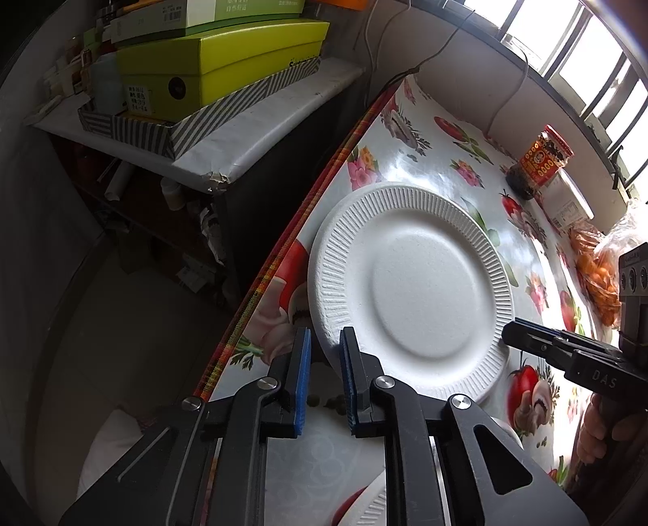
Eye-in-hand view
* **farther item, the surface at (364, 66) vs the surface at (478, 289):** The surface at (364, 66).
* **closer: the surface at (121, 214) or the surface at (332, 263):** The surface at (332, 263).
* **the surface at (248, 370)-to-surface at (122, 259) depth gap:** 530 millimeters.
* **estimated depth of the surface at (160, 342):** 659 millimeters.
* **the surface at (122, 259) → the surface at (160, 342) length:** 314 millimeters.
